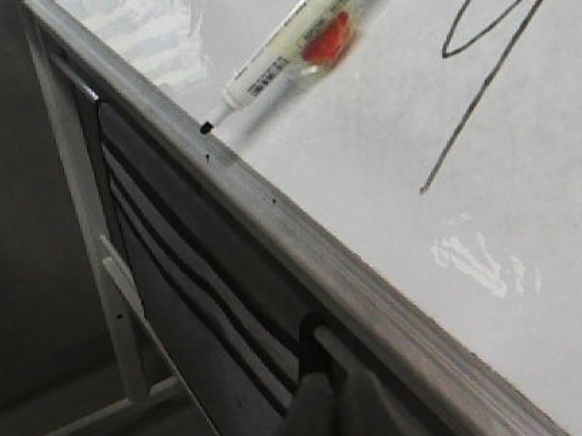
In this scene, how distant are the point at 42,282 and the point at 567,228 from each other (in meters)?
1.122

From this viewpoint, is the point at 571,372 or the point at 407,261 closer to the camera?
the point at 571,372

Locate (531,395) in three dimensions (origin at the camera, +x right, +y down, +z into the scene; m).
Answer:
(0.075, 0.056, 0.214)

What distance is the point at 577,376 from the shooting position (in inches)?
8.16

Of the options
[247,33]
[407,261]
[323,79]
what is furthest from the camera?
[247,33]

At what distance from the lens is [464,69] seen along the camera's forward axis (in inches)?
10.77

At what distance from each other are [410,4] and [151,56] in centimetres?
20.2

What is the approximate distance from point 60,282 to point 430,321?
42.67 inches

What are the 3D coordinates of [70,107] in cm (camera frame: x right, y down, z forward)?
(-26.2, -13.2, 86.1)

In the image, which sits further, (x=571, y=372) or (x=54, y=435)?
(x=54, y=435)

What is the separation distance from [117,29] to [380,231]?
0.978 ft

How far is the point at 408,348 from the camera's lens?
24.5 centimetres

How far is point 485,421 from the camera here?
0.215m

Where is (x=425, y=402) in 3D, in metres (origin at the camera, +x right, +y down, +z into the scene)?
(0.047, 0.064, 0.240)

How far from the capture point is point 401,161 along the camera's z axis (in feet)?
0.928

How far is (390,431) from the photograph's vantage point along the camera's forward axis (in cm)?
8.9

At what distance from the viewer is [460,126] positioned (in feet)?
0.876

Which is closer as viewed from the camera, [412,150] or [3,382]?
[412,150]

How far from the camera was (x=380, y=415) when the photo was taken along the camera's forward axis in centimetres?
9.4

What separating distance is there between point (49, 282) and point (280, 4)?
3.186 ft

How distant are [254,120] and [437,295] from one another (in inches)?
6.00

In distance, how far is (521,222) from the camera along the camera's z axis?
9.30 inches

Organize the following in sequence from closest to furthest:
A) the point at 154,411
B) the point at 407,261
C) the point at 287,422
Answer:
1. the point at 287,422
2. the point at 407,261
3. the point at 154,411
